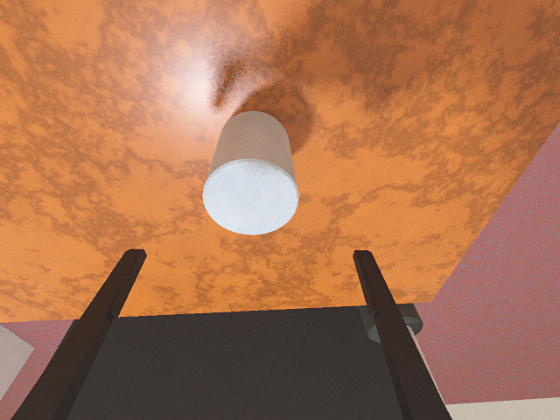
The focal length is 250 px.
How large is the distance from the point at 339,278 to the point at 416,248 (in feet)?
0.34

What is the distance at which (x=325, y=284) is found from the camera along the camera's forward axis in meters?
0.36

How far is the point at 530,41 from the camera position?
6.98 inches

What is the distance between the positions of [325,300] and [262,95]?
305 millimetres

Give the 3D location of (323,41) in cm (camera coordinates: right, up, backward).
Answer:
(2.9, 11.3, -17.1)

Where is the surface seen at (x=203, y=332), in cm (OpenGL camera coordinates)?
(-18.1, -28.8, -60.0)

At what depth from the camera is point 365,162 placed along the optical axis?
9.16 inches

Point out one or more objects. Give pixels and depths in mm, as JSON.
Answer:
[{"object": "cylinder", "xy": [251, 176], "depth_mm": 144}]

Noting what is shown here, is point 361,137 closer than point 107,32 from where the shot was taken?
No

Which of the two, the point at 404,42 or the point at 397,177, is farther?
the point at 397,177

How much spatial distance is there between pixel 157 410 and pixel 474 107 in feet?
2.20

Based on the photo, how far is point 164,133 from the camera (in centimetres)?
20.6

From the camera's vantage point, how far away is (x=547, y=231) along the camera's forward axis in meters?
1.38

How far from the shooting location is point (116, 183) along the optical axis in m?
0.23

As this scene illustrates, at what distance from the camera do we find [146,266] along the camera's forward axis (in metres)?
0.31

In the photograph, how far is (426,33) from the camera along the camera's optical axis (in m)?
0.17

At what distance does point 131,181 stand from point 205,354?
0.48 m

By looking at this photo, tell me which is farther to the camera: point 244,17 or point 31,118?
point 31,118
